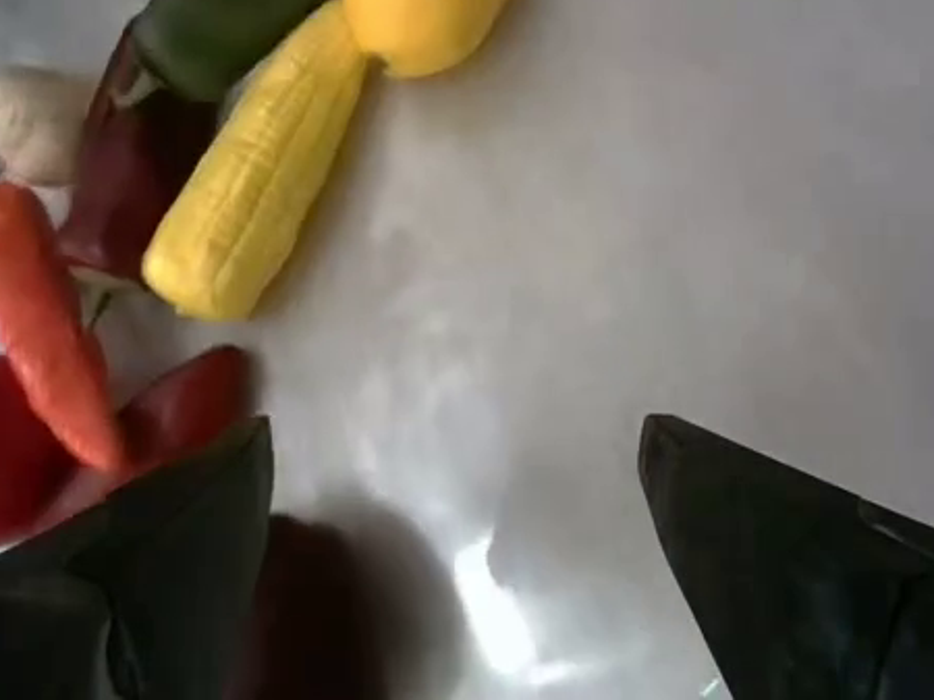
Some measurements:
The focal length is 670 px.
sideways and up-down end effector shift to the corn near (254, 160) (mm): left: 54, then up: 34
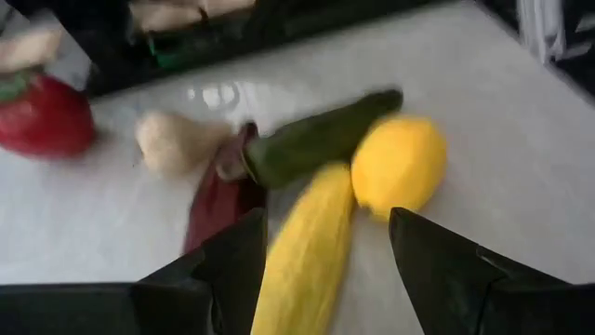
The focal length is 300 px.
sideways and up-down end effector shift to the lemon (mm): right: 40, then up: 6
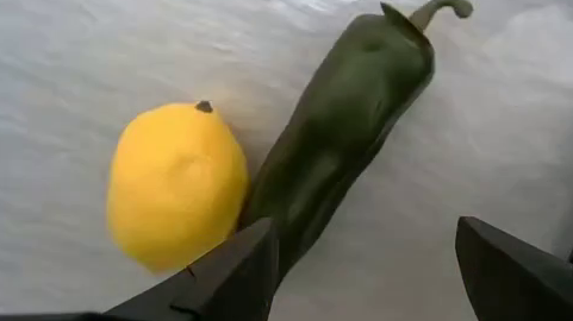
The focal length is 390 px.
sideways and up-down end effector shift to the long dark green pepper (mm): left: 9, then up: 21
